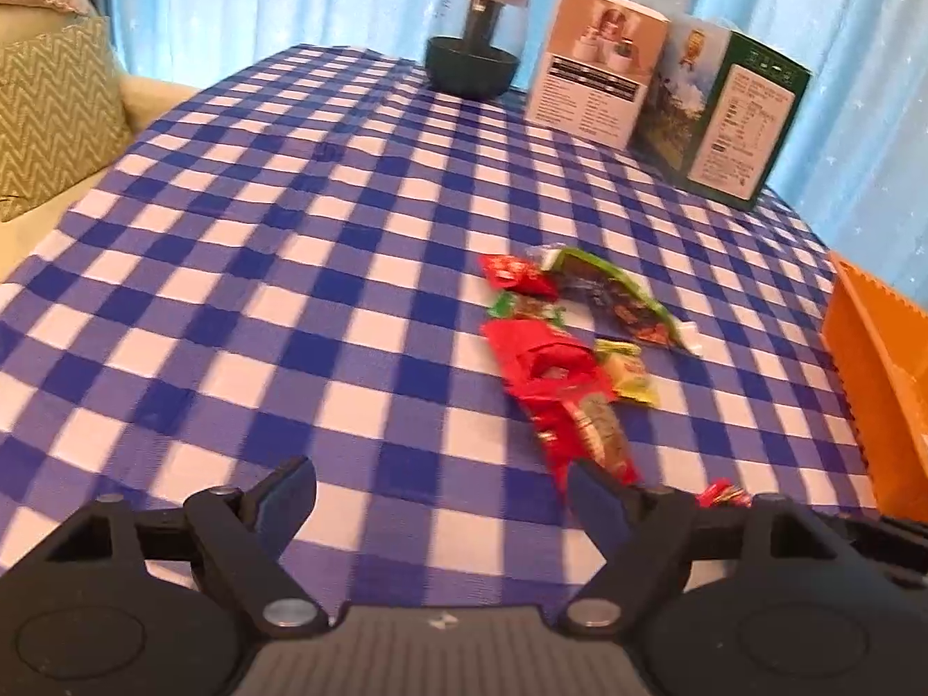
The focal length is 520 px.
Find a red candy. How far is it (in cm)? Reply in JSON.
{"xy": [508, 274], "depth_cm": 30.6}
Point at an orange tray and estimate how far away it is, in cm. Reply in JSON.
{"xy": [870, 340], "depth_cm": 28.7}
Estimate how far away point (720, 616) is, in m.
0.05
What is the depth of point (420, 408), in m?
0.24
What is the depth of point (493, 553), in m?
0.19
